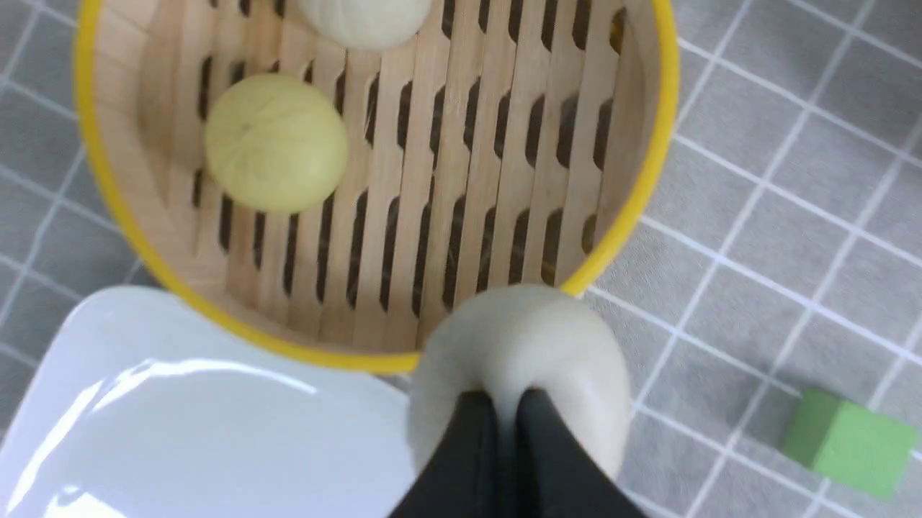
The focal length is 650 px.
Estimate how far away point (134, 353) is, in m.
0.274
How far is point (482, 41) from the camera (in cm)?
26.3
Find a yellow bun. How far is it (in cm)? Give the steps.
Pixel: (276, 141)
Edge pixels: (205, 140), (348, 146)
Apparent span = sqrt((348 - 205)^2 + (146 - 140)^2) = 143 px
Actual span ≈ 5.3 cm
Distance = focal length * actual span / apparent span = 650 * 5.3 / 143 = 24.1 cm
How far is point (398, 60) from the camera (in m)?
0.264
